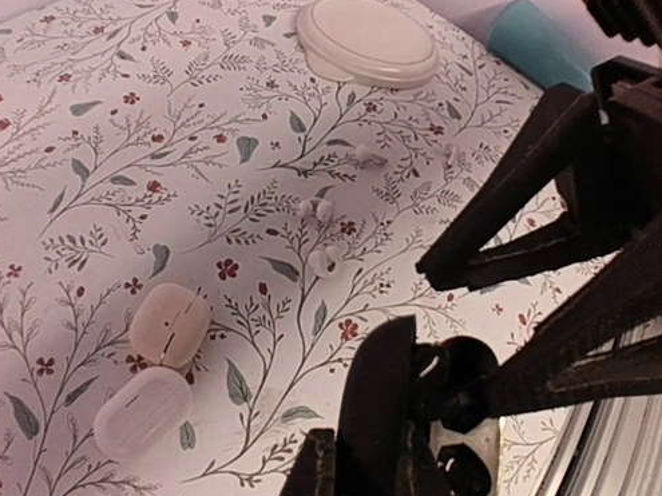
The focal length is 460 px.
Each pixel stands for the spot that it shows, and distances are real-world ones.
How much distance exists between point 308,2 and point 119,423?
549 millimetres

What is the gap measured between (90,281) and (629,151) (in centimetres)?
31.4

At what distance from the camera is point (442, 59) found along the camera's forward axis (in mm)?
557

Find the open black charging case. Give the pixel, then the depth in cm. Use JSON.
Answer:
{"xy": [388, 415], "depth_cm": 8.6}

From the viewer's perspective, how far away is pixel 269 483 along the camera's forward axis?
25.1 cm

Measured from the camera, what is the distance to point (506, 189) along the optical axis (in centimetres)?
13.0

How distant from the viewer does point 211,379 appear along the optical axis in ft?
0.909

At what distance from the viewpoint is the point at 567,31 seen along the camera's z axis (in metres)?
0.567

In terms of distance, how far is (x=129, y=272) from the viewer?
0.299 m

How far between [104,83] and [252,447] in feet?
1.146

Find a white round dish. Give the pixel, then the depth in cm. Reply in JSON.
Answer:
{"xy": [365, 42], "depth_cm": 48.2}

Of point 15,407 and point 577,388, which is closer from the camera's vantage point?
point 577,388

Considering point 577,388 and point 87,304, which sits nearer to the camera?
point 577,388

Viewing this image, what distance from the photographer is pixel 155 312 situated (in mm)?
267

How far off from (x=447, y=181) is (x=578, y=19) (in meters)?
0.388

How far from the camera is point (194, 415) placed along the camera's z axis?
0.859 feet

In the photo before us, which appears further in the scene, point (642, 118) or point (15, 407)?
point (15, 407)

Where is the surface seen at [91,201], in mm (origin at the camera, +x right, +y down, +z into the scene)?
(-185, -33, 319)

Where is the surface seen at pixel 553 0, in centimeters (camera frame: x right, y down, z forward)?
(32.9, -36.8, 55.4)
